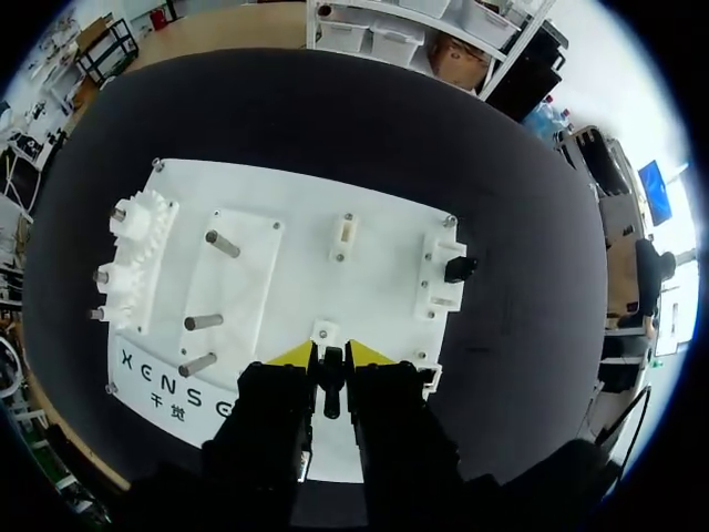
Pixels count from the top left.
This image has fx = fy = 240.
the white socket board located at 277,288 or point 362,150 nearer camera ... The white socket board located at 277,288
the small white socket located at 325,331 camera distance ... 0.159 metres
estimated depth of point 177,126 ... 0.184 metres
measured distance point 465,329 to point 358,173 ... 0.166 metres
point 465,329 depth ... 0.178 metres
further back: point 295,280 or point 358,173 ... Point 358,173
